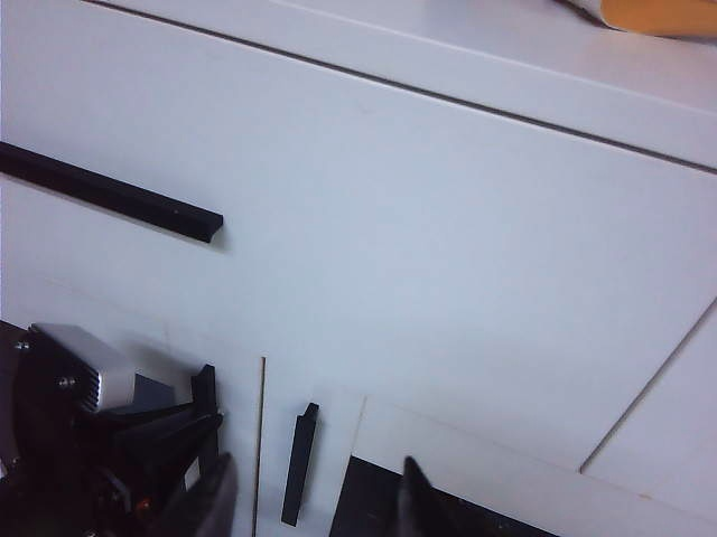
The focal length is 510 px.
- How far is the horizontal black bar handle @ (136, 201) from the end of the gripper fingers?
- 21.1cm
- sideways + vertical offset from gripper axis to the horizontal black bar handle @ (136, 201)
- left by 11.2cm, down by 2.7cm
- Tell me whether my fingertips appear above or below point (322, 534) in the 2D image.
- above
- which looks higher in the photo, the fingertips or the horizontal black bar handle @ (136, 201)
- the horizontal black bar handle @ (136, 201)
